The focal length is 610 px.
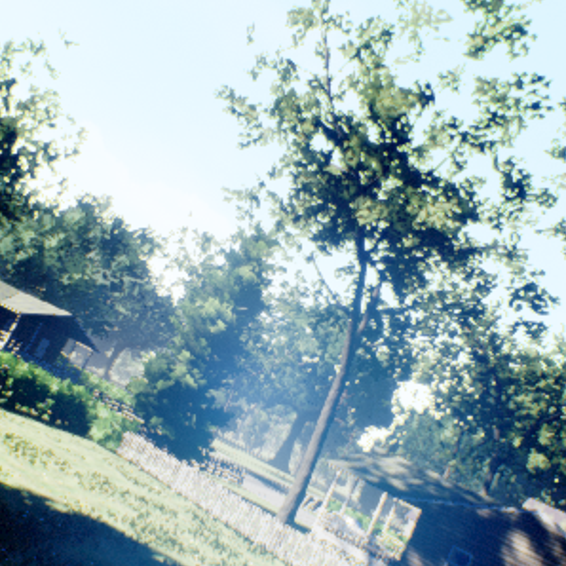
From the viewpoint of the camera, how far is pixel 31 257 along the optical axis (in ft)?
253

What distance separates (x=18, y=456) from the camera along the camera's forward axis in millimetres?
18457

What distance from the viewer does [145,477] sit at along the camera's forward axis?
27317mm

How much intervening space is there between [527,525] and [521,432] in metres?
20.0

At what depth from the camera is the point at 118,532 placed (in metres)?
15.9

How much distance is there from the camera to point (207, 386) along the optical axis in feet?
127

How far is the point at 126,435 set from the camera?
29.9 metres

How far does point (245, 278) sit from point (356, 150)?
15.8 meters

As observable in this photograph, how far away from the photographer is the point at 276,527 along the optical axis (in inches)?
949

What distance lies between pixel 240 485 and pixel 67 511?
32.7 m

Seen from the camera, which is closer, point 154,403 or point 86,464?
point 86,464

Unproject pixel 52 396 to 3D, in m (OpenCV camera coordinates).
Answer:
(-11.77, 5.76, 29.66)

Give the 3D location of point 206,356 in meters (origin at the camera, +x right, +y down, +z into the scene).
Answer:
(-4.84, 4.55, 36.77)

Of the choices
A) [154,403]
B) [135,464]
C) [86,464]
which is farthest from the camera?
[154,403]

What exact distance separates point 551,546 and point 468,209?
15.7 metres

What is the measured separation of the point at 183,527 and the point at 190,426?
14.8m

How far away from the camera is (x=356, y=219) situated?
81.0 feet

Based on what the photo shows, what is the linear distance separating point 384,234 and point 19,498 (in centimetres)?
1828

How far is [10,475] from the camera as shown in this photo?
16.0m

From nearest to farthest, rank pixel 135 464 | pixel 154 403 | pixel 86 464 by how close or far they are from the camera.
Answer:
1. pixel 86 464
2. pixel 135 464
3. pixel 154 403

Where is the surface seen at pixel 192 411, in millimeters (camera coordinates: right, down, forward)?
(-5790, 8122, 37419)

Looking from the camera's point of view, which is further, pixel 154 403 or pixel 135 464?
pixel 154 403
